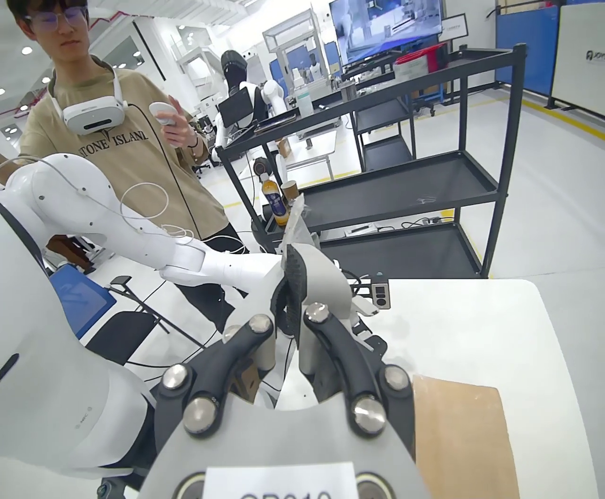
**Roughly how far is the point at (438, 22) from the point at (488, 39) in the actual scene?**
0.81 meters.

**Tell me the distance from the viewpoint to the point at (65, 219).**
0.31 meters.

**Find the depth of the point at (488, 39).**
2.33 meters.

